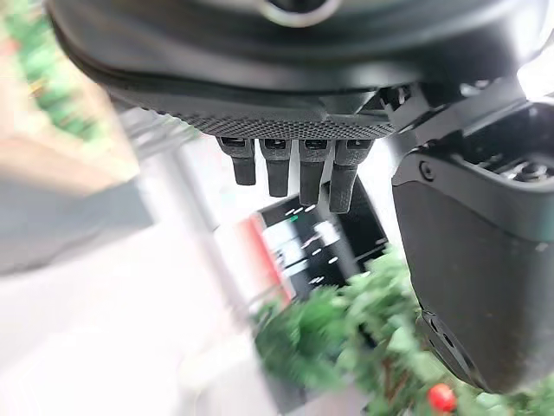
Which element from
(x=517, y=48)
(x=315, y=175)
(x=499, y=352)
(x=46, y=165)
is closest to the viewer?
(x=517, y=48)

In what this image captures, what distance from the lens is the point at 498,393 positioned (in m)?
0.084

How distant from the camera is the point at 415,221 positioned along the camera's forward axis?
79 millimetres

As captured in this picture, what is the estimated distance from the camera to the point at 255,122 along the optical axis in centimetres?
7.2

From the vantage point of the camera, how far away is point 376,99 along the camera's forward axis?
0.062 m

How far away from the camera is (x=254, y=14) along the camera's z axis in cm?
4.1

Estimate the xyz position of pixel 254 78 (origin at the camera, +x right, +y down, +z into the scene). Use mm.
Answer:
(-6, -25, 48)

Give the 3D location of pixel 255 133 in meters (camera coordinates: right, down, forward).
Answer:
(-0.011, -0.026, 0.083)

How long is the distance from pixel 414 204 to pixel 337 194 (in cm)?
9.9

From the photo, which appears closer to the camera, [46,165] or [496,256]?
[496,256]

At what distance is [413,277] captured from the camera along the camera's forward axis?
0.097m

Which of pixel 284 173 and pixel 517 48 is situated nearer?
pixel 517 48

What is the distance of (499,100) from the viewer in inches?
1.94

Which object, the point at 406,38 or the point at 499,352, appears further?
the point at 499,352

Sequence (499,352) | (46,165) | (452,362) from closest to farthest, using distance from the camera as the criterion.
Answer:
1. (499,352)
2. (452,362)
3. (46,165)

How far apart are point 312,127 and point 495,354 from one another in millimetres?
84

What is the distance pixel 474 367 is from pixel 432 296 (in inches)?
0.98

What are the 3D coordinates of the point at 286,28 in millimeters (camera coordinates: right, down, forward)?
(-1, -30, 42)

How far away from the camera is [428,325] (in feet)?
0.334

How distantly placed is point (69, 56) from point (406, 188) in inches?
3.32

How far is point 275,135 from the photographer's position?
0.279ft

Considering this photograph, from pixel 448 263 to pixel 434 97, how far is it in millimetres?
45

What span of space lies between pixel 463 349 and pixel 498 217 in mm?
56
